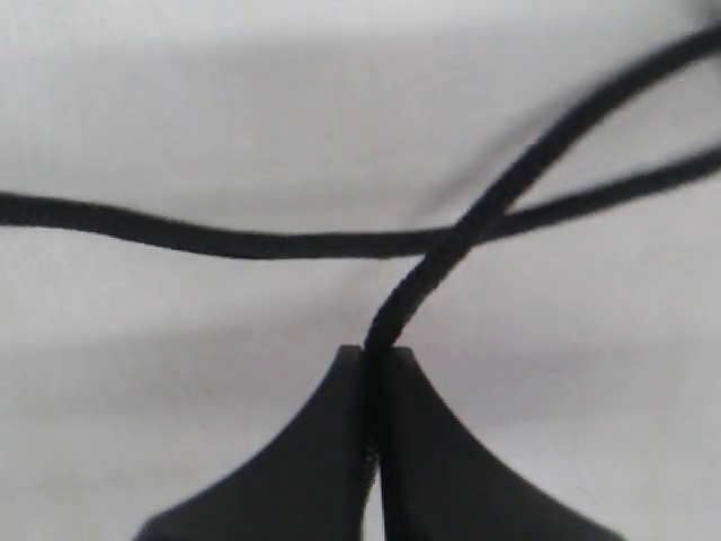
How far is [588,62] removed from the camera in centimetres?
13.6

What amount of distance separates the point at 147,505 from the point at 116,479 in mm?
13

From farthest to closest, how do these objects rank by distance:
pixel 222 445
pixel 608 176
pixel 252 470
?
pixel 222 445
pixel 608 176
pixel 252 470

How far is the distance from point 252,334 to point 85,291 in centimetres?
4.6

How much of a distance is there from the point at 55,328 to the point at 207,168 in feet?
0.206

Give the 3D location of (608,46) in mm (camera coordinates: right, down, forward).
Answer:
(60, -49, 135)

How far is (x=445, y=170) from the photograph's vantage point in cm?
14.4

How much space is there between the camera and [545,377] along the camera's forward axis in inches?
6.75

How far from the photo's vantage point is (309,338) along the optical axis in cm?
16.0

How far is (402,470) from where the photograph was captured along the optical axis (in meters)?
0.071

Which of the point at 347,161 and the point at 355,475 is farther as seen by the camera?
the point at 347,161

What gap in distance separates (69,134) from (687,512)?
0.760 feet

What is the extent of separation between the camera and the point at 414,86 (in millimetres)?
136

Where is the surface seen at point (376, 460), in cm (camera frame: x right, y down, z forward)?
(0.4, 4.3, 11.2)

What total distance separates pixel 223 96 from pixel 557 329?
114 millimetres

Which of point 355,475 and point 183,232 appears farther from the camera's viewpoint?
point 183,232

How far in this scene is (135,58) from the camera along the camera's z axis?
0.129m

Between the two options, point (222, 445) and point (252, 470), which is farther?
point (222, 445)

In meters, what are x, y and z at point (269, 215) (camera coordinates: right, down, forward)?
(-0.023, -0.009, 0.146)

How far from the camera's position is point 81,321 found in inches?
6.02

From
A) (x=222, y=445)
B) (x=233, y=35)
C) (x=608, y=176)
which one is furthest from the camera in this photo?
(x=222, y=445)

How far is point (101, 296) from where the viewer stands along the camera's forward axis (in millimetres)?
151

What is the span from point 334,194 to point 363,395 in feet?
0.210
